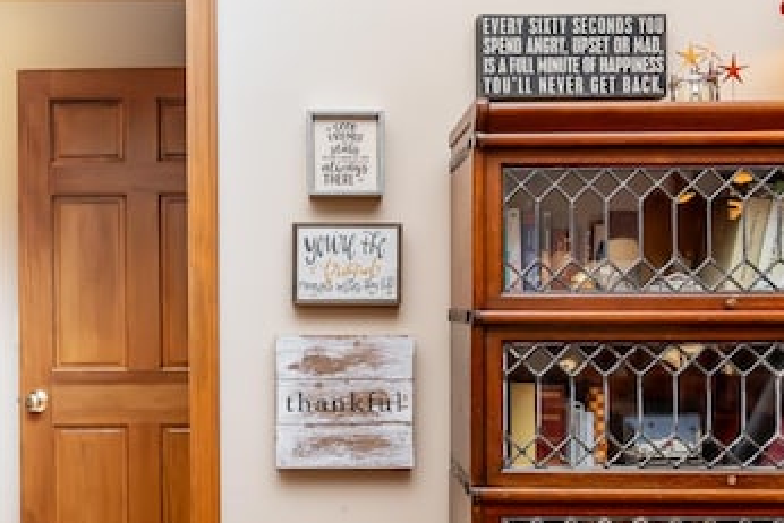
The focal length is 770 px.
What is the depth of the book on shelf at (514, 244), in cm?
149.5
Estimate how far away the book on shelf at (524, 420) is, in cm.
148.9
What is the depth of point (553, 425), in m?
1.50
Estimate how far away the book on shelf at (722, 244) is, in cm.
148.9
